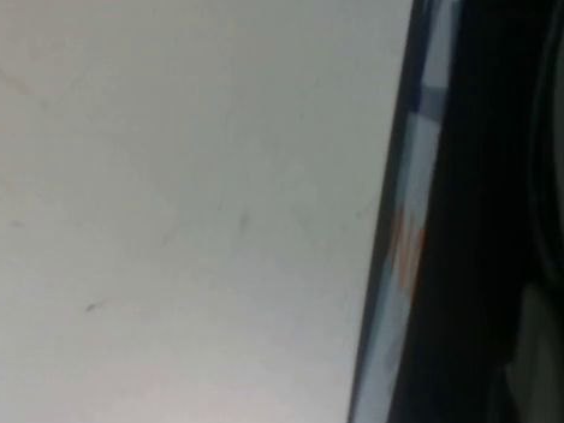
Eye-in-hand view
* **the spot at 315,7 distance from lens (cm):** 18.3
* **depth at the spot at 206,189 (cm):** 19.3
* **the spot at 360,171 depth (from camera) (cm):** 19.3
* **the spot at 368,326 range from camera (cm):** 20.4
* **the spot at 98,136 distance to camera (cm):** 18.8
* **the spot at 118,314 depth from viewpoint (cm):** 19.9
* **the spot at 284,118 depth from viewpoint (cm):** 18.9
